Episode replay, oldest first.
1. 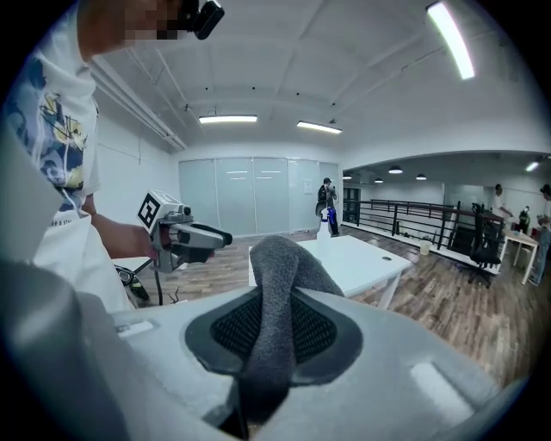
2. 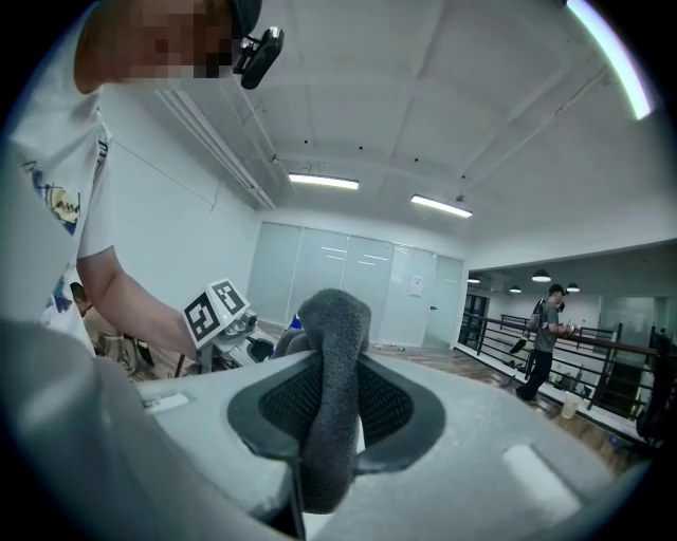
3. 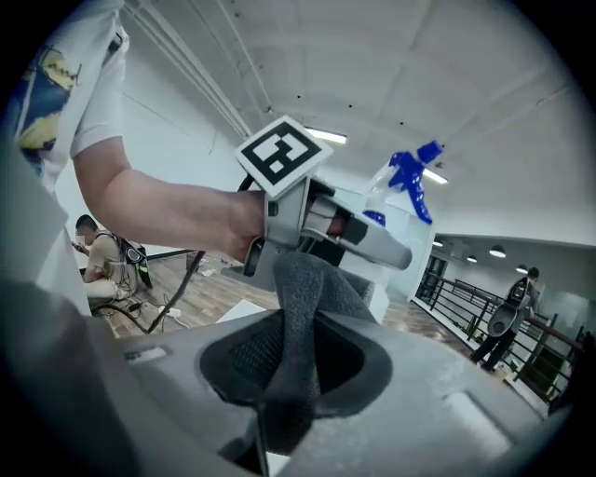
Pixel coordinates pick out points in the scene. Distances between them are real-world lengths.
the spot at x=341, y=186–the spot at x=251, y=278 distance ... 3.6 meters.
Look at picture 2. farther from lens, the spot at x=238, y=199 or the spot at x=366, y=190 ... The spot at x=366, y=190.
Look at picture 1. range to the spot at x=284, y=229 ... 4.1 meters.
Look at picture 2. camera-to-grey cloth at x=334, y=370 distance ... 0.1 meters.
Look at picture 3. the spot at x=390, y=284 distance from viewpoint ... 3.3 meters.
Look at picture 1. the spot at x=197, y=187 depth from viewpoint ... 3.3 meters.
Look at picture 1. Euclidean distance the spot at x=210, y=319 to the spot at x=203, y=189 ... 4.0 meters.
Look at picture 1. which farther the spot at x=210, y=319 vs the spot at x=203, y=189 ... The spot at x=203, y=189.
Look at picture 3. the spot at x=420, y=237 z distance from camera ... 3.2 meters.
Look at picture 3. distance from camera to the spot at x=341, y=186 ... 3.3 meters.
